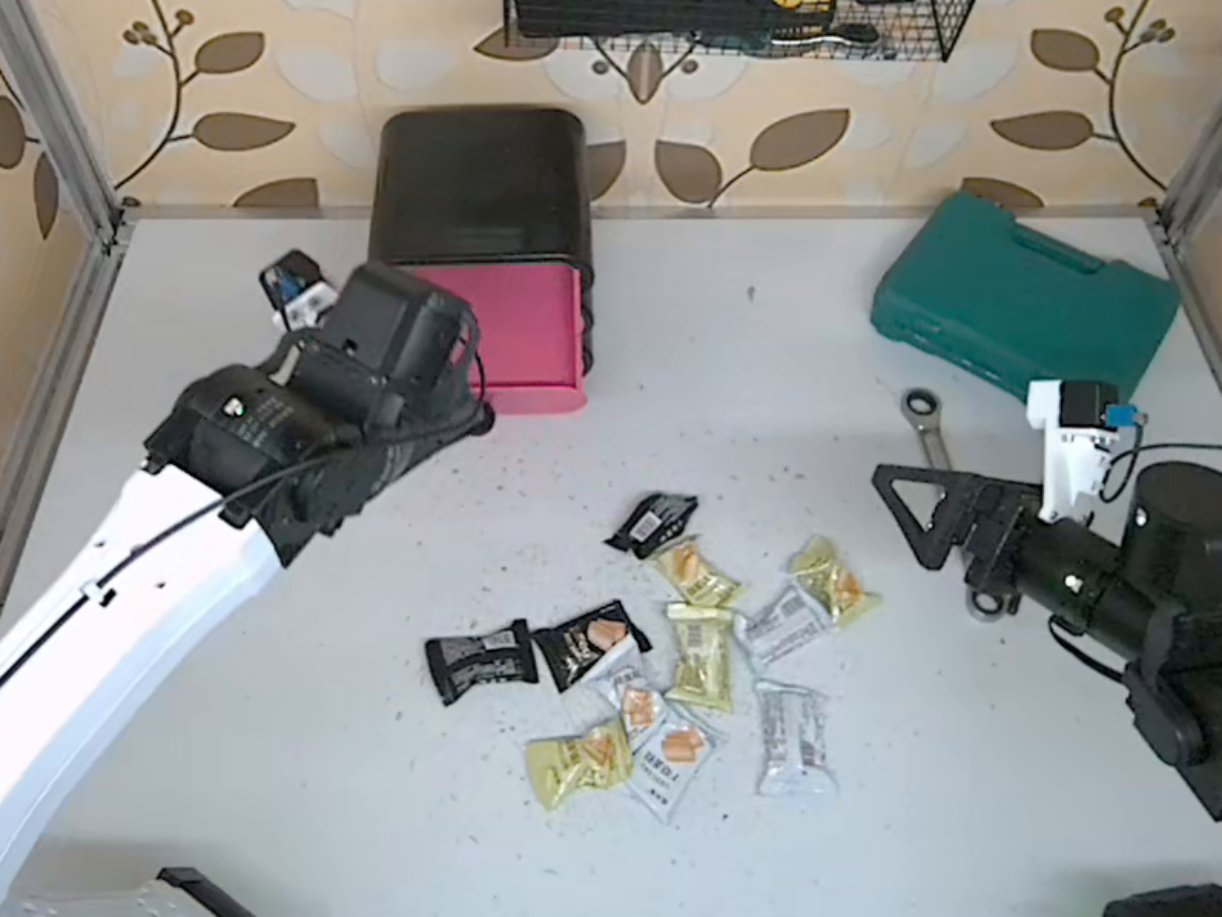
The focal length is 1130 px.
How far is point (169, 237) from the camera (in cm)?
122.7
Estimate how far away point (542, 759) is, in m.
0.853
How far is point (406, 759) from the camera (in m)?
0.868
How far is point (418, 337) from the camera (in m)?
0.559
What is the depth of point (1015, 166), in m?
1.221
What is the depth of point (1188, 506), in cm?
61.2
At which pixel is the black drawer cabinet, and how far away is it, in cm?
(456, 185), 107.3 cm
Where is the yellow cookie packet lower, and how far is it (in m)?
(561, 765), 0.837 m
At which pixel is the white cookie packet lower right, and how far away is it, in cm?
(794, 762), 84.6 cm
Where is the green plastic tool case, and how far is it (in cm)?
(995, 297), 108.9 cm
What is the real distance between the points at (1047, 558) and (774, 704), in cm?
27.3
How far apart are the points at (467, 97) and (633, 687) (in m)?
0.585
